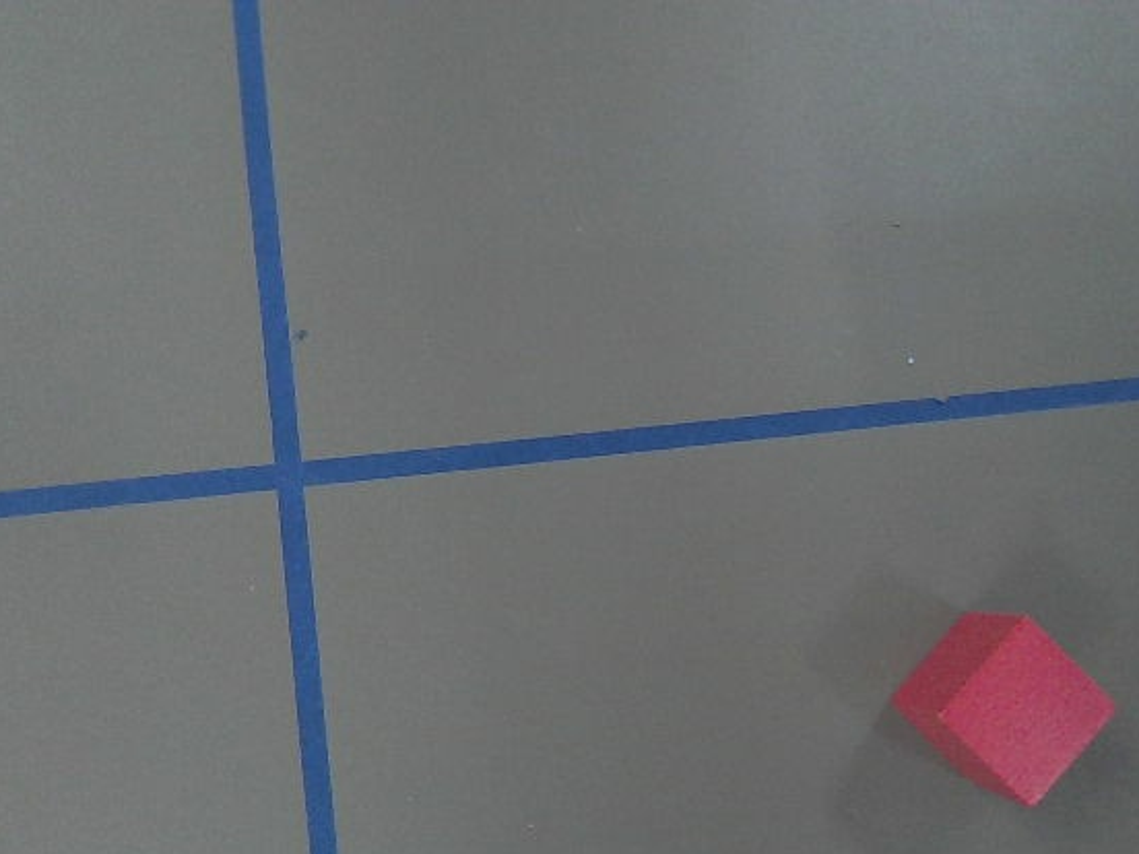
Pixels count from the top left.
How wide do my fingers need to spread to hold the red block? 6.5 centimeters
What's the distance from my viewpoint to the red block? 34.7 centimeters
